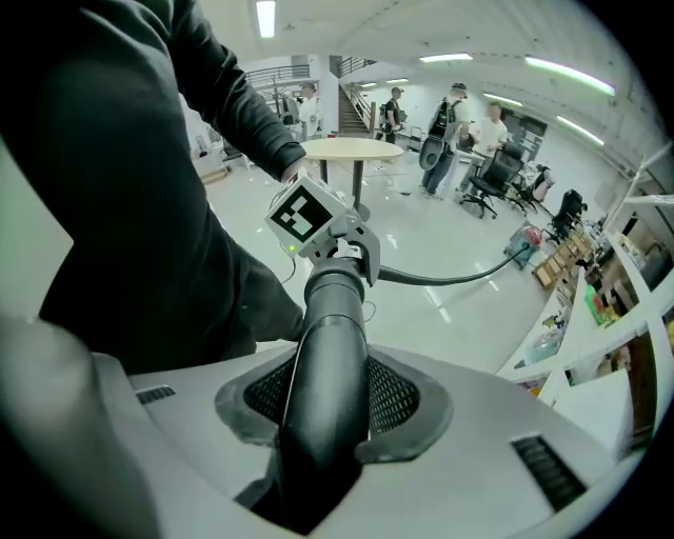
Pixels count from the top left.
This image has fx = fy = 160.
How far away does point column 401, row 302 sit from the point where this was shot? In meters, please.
Somewhere near 1.089 meters.
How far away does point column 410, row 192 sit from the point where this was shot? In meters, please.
Somewhere near 2.236 meters.
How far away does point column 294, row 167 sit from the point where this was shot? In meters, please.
Somewhere near 0.259 meters.
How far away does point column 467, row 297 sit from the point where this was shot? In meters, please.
Somewhere near 1.088 meters.
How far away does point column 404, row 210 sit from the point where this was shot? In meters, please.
Somewhere near 1.889 meters.
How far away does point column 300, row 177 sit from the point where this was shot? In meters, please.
Somewhere near 0.150 meters.
